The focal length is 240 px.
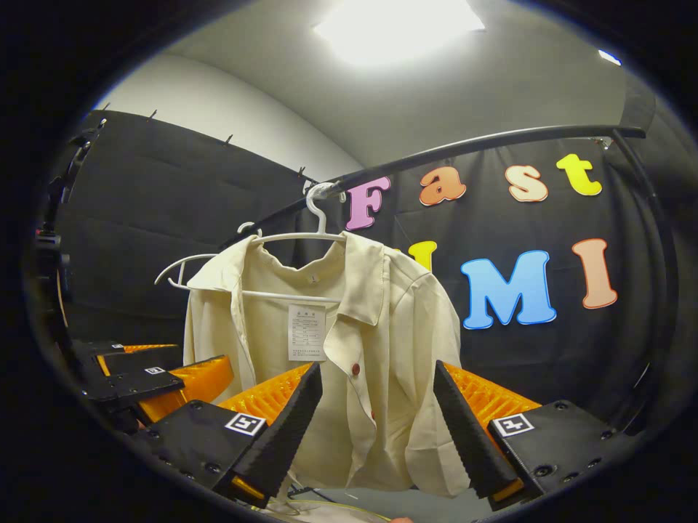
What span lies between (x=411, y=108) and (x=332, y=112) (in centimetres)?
85.6

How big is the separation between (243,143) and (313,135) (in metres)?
0.935

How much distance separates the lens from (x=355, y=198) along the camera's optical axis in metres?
1.240

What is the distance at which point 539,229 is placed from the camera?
65.2 cm

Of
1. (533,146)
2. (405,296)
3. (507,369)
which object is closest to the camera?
(405,296)

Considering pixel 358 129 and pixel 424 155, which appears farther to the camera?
pixel 358 129

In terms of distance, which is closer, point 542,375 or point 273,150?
point 542,375

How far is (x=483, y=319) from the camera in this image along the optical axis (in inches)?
27.20

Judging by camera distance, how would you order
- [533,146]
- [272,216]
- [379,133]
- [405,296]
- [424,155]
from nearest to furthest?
[424,155]
[405,296]
[272,216]
[533,146]
[379,133]

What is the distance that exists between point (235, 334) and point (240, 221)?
94.8 cm

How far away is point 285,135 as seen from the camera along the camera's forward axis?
208.6cm

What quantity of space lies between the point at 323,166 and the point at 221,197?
167.5 centimetres

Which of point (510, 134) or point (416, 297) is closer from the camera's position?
point (510, 134)

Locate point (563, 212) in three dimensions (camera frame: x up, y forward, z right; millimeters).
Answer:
(231, 600, 822)

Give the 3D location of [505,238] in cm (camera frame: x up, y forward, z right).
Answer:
(10.3, 72.9, 58.4)

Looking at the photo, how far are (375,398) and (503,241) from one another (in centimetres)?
78.3

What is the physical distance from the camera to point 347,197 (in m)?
1.271

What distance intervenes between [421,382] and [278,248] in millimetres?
1092

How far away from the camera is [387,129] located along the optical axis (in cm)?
222.7

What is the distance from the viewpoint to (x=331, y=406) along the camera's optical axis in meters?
0.274

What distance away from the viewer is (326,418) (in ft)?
0.878

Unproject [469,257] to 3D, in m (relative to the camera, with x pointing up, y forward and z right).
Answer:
(0.019, 0.797, 0.453)

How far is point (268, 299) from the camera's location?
309mm
